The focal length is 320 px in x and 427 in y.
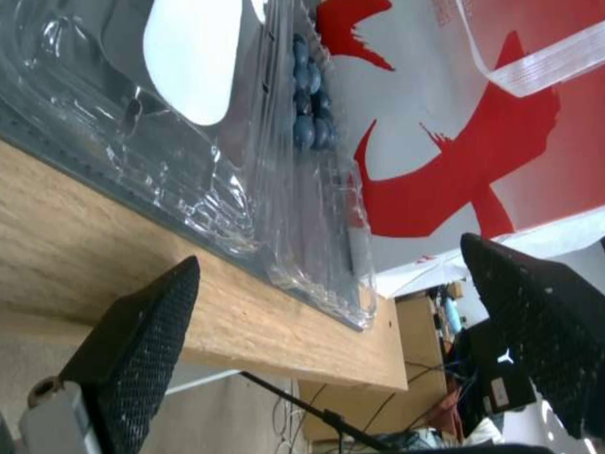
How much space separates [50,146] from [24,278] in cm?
3.1

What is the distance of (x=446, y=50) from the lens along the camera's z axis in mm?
332

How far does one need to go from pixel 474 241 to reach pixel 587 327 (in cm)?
4.6

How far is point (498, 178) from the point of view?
302 mm

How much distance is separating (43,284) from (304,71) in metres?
0.209

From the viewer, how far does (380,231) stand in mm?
344

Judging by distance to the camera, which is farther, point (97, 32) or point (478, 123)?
point (478, 123)

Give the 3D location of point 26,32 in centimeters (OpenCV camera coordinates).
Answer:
(-8.3, -4.4, 9.3)

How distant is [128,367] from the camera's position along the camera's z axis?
75 millimetres

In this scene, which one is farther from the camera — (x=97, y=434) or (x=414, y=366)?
(x=414, y=366)

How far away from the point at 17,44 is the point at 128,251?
5.5cm

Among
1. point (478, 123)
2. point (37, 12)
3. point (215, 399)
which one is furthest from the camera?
point (215, 399)

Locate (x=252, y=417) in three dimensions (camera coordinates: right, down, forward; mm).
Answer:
(-236, 674, 1480)

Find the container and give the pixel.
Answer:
(250, 140)

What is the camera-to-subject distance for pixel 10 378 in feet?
2.307

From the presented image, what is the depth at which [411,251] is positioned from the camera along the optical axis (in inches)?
12.97

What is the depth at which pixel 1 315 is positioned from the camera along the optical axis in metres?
0.078

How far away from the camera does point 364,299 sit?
38.8 centimetres
